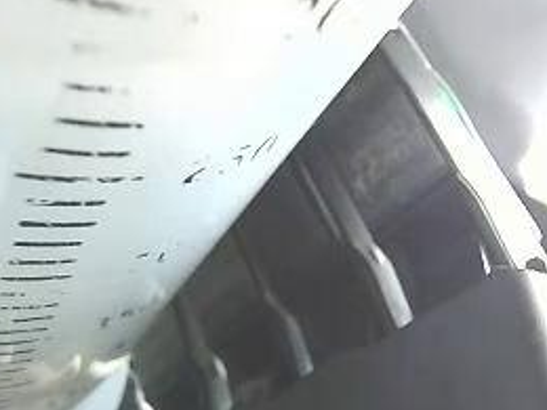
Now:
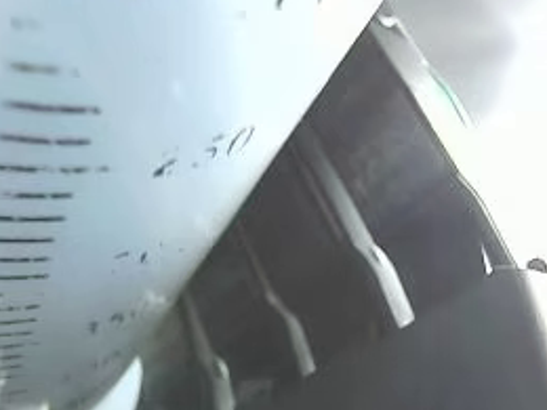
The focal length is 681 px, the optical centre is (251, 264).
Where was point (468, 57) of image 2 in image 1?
[538, 20]
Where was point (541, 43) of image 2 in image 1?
out of view
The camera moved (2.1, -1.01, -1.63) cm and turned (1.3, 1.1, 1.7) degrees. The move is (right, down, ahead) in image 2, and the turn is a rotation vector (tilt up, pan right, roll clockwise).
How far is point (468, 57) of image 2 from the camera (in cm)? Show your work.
In image 1: (538, 20)
Lens distortion: small
Corrected for the turn = (538, 20) rotated by (-1.3, -1.1, -1.7) degrees = (514, 31)
Parallax in x = 514 - 468 = 46 px
Pixels from centre = 514 - 251 = 263 px
Depth = (focal length × move right - pixels from centre × move ahead) / parallax = (681 × 2.1 - 263 × (-1.63)) / 46 = (1430.1 - (-428.69)) / 46 = 1858.79 / 46 = 40.4 cm
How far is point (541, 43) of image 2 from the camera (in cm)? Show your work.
In image 1: out of view, so can't triangulate
Depth ≈ 39.0 cm
